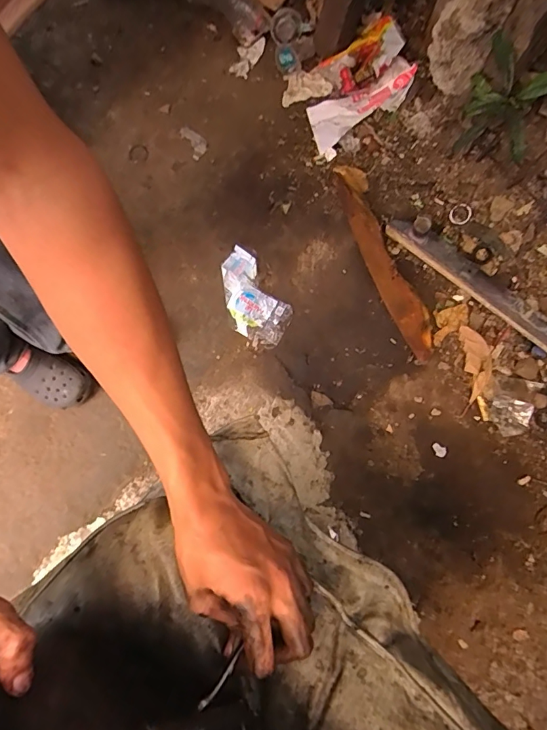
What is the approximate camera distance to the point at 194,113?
104.4cm

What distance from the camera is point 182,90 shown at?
1054mm

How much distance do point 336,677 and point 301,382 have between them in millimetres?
620

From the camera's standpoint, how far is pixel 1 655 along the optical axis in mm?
245

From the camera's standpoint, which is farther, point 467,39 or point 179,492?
point 467,39

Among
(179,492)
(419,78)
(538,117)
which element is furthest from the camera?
(419,78)

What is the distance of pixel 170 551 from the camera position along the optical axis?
0.345 metres

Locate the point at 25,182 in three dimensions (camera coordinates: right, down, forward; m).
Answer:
(-0.128, -0.094, 0.229)

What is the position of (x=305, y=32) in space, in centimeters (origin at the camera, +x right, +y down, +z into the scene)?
(7.4, -76.1, 101.4)

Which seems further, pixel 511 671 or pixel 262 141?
pixel 262 141

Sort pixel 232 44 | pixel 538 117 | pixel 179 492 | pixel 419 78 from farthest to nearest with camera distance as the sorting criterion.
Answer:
pixel 232 44 > pixel 419 78 > pixel 538 117 > pixel 179 492

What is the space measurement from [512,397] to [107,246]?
828 mm

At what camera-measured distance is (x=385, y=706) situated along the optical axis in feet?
1.056

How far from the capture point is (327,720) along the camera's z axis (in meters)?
0.319

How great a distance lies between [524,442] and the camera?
859 mm

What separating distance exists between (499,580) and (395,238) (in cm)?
68.7

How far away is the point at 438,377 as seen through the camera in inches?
35.24

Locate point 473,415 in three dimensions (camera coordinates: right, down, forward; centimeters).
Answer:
(39.7, 10.1, 88.1)

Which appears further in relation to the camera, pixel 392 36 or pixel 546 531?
pixel 392 36

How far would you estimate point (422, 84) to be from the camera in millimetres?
962

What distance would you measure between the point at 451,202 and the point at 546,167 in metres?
0.166

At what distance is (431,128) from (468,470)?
69.9 cm

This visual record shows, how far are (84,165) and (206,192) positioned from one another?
2.655 feet
